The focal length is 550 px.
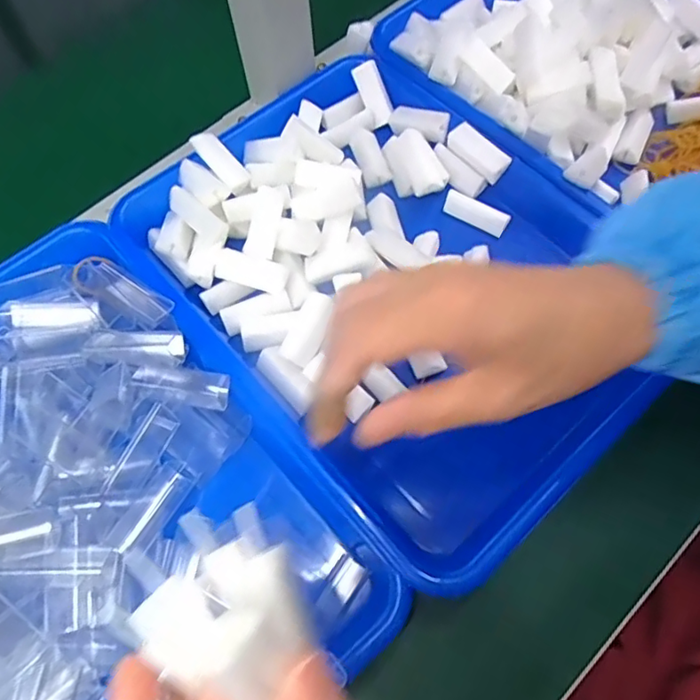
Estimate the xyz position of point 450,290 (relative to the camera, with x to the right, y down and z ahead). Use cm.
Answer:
(3.8, -2.2, 20.9)

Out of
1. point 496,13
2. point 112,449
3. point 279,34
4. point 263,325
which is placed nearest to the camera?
point 112,449

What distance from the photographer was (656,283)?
0.723 feet

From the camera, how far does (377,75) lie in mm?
422

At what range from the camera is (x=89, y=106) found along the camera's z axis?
649 mm

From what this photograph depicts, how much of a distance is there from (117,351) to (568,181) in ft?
1.018

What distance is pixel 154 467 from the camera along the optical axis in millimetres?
321

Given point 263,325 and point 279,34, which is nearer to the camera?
point 263,325

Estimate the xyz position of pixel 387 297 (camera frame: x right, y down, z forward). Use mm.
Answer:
(14, -20, 213)

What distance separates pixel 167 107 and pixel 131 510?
50.4 cm

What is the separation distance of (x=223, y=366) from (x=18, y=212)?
1.790 feet

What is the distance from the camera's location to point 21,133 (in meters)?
0.665

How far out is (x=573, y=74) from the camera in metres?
0.409

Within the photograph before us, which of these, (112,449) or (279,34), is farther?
(279,34)

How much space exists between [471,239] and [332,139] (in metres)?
0.133

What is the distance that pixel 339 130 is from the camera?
0.426 m

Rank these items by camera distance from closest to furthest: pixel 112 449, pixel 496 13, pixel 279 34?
pixel 112 449 → pixel 279 34 → pixel 496 13

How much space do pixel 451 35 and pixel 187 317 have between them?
0.299 m

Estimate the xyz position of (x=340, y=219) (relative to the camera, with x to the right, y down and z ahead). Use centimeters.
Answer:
(-0.6, -8.8, 37.3)

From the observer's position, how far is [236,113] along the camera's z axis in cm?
45.5

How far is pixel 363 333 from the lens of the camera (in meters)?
0.210

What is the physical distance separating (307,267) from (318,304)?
2.7 cm
